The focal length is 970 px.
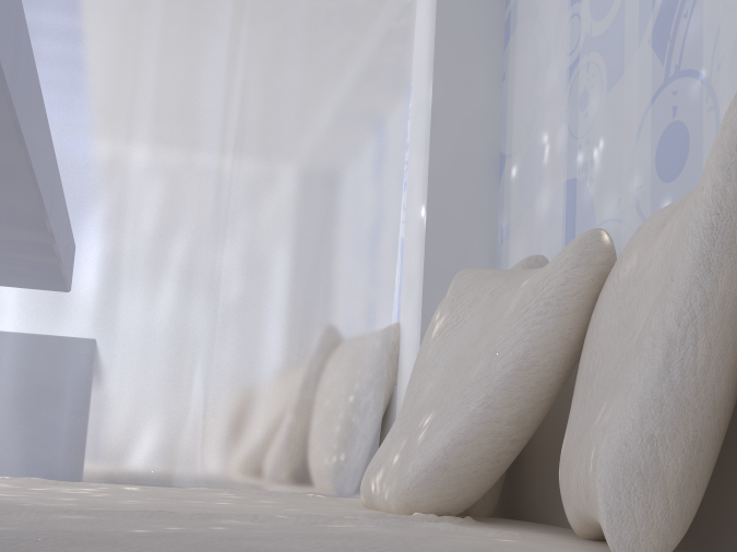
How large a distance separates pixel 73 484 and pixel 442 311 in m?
0.80

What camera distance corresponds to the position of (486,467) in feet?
4.53

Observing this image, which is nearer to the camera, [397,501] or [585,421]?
[585,421]

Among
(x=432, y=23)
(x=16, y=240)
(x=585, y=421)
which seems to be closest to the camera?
(x=16, y=240)

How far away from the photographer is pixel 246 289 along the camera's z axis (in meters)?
2.48

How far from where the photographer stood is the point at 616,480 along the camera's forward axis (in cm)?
91

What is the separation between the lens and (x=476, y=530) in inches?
43.9

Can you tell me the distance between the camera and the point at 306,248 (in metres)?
2.52

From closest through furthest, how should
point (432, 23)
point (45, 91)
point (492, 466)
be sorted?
point (492, 466) → point (45, 91) → point (432, 23)

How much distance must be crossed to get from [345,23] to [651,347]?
6.25 ft

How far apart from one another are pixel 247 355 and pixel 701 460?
1658 millimetres

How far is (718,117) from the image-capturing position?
1640 mm

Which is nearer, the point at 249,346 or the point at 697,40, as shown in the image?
the point at 697,40

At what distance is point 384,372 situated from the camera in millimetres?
2507

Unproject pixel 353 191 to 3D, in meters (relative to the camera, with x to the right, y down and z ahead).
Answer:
(-0.04, -0.23, 2.60)

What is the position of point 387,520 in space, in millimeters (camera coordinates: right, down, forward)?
(22, 285, 1117)

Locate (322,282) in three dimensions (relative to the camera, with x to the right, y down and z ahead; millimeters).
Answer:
(-120, 16, 2518)

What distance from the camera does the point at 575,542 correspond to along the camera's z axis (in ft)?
3.65

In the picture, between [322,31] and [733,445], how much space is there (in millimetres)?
1795

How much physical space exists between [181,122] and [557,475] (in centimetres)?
140

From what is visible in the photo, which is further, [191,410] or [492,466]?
[191,410]

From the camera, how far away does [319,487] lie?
8.08 ft

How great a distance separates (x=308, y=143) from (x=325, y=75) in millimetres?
201
